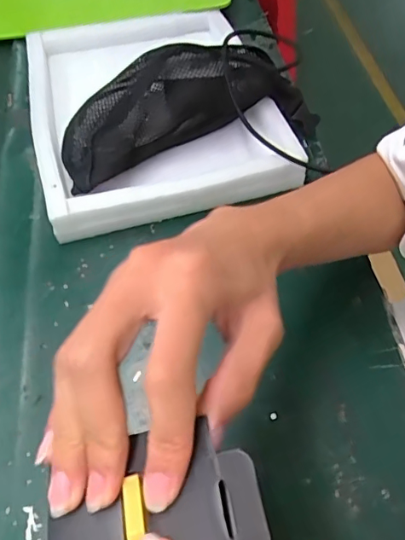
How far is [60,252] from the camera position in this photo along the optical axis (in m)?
0.528

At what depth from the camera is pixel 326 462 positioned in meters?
0.394

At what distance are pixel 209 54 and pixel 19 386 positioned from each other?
16.53 inches

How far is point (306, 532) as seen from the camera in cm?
36.6

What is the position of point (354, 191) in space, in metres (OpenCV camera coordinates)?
(0.124, -0.064, 0.392)

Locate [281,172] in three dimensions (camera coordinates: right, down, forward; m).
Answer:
(0.089, -0.109, 0.542)

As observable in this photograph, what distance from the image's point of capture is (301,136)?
24.52 inches

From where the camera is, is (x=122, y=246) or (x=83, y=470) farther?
(x=122, y=246)

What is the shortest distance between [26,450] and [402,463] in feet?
1.014

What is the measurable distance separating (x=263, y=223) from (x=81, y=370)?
16.1 centimetres

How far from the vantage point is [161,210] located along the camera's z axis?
53.3 centimetres

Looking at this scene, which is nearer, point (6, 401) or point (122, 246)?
point (6, 401)

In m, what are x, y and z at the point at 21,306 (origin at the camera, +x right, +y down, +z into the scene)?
(-0.181, 0.037, 0.486)

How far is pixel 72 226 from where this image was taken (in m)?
0.513

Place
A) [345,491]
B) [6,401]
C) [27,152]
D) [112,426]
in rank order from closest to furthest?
[112,426]
[345,491]
[6,401]
[27,152]

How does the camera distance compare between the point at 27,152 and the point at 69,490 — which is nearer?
the point at 69,490

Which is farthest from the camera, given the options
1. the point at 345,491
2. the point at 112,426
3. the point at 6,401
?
the point at 6,401

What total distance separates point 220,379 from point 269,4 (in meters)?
1.599

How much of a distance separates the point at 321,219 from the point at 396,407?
0.185 meters

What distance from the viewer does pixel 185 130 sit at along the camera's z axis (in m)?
0.573

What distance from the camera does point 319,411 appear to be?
1.375 ft

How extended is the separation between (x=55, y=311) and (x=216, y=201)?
207 mm

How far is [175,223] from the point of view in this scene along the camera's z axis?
1.817ft
